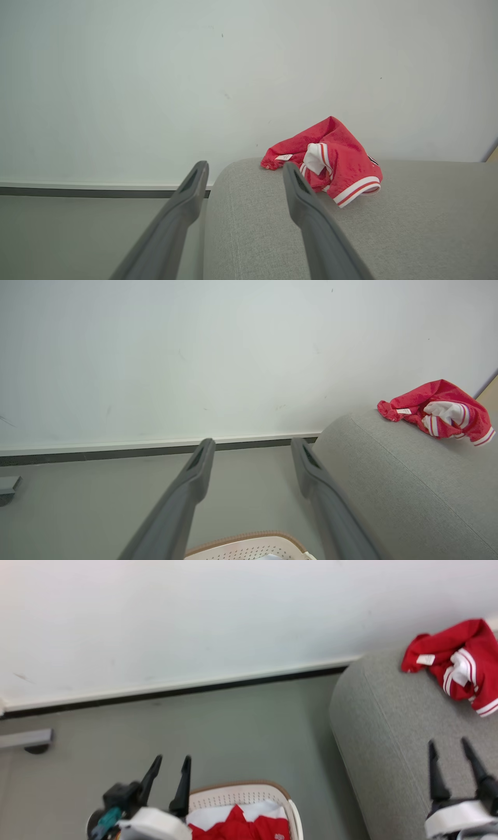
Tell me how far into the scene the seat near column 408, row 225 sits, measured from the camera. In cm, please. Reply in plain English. It's roughly 27.3 cm from the lens.
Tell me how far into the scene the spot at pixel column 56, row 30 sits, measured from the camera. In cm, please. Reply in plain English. It's roughly 45.3 cm from the lens.
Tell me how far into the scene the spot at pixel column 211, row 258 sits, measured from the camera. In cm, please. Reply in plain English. It's roughly 29.6 cm from the lens.
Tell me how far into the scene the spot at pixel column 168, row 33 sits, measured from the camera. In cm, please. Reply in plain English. It's roughly 49.7 cm from the lens.
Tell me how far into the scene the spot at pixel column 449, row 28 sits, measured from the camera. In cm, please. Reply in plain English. It's roughly 57.8 cm from the lens.
